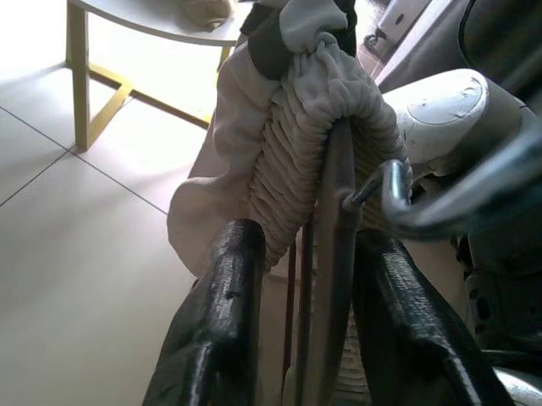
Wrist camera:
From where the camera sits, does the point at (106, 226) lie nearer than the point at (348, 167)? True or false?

false

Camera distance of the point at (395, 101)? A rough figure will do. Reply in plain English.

Somewhere near 27 centimetres.

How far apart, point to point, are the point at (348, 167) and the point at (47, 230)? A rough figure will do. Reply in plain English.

I get 89 centimetres.

